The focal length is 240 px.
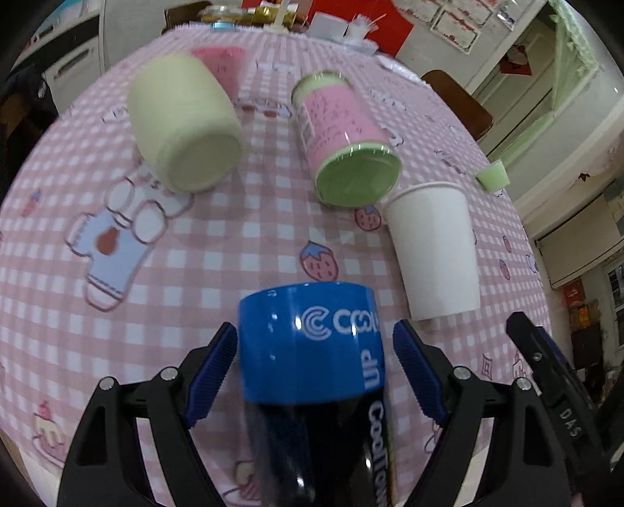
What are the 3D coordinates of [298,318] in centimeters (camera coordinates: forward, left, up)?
(9.2, 0.6, -2.2)

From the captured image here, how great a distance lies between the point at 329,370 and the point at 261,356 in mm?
29

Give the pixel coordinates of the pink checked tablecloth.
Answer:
(218,250)

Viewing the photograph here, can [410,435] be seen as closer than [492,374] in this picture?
Yes

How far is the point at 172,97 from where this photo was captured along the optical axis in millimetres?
102

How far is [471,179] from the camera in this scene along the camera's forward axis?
13.10 inches

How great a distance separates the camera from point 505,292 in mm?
237

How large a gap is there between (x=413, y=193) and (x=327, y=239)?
0.231 ft

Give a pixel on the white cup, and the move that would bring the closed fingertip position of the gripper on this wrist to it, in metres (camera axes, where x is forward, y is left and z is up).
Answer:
[433,250], offset (0.006, -0.074, 0.042)

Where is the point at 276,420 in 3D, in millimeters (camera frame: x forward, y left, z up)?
(79, 15, -63)

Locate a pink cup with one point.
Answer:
(220, 62)

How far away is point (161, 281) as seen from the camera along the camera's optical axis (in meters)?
0.12

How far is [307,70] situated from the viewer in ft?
1.05

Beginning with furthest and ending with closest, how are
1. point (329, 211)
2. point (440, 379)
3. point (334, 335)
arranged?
point (329, 211)
point (334, 335)
point (440, 379)

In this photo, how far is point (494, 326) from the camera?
204mm

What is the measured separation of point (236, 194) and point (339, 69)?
405 millimetres

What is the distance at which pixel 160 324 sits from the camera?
114 millimetres

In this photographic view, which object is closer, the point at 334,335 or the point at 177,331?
the point at 334,335

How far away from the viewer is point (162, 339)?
0.363 ft

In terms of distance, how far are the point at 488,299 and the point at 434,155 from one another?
226mm

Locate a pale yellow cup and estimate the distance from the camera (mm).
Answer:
[183, 121], 101 mm
